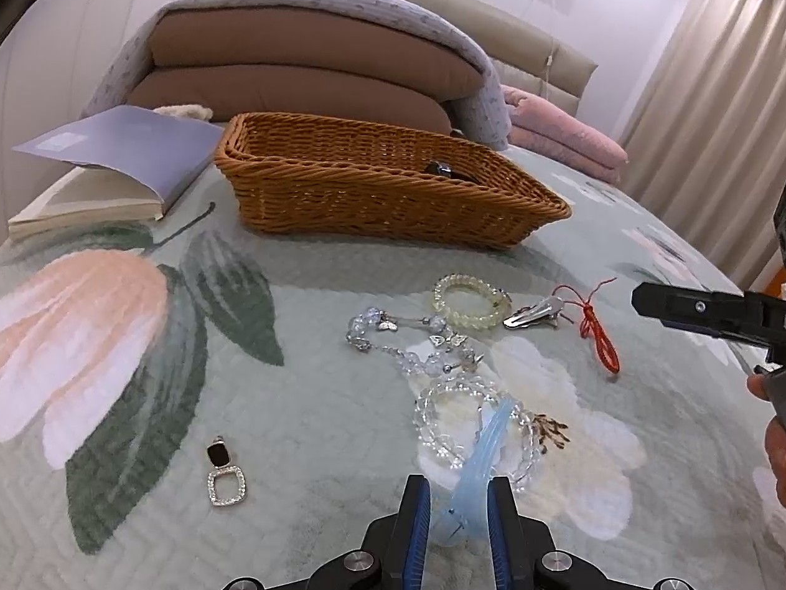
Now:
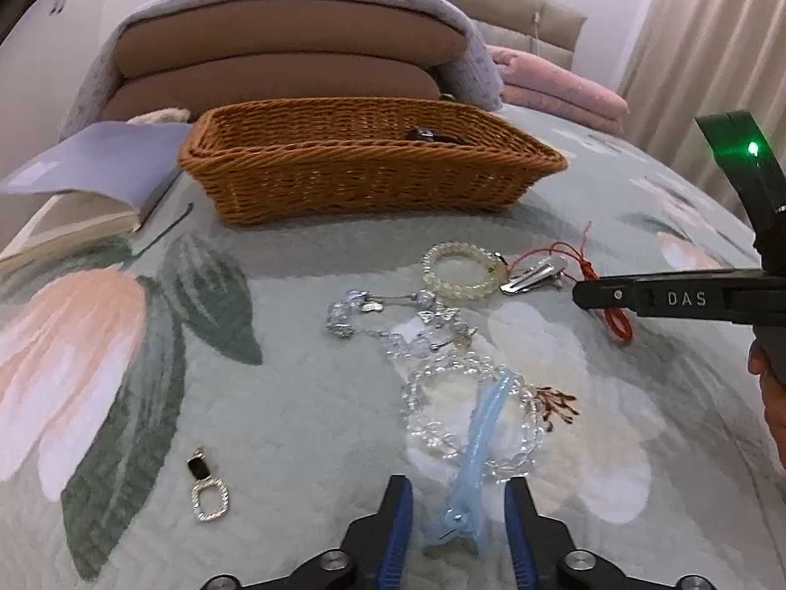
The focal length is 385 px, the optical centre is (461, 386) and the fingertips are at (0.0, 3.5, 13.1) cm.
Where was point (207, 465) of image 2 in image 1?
[228, 452]
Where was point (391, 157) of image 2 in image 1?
[415, 188]
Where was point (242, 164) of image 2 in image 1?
[278, 173]
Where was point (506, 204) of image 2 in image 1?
[510, 244]
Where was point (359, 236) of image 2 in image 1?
[375, 258]
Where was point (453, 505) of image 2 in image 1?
[461, 509]
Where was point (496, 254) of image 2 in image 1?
[501, 290]
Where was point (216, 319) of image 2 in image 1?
[239, 318]
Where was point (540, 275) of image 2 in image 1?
[539, 313]
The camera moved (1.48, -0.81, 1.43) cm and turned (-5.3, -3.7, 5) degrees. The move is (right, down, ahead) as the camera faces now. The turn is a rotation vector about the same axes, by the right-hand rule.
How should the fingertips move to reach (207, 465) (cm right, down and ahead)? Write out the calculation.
In image 1: (228, 452)
Lens distortion: too large to triangulate
Depth ≈ 11.5 cm
Right of the camera ≈ -9.2 cm
Down from the camera ≈ 2.8 cm
From the fingertips = (right, down, depth) - fingertips = (-9.2, 2.8, 11.5) - (0.0, 3.5, 13.1) = (-9.2, -0.7, -1.6) cm
Would closing now pinch that exact spot? no
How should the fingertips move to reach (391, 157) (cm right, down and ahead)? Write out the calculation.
In image 1: (415, 188)
Lens distortion: too large to triangulate
Depth ≈ 19.6 cm
Right of the camera ≈ -4.2 cm
Down from the camera ≈ -13.6 cm
From the fingertips = (right, down, depth) - fingertips = (-4.2, -13.6, 19.6) - (0.0, 3.5, 13.1) = (-4.2, -17.1, 6.5) cm
Would closing now pinch that exact spot? no
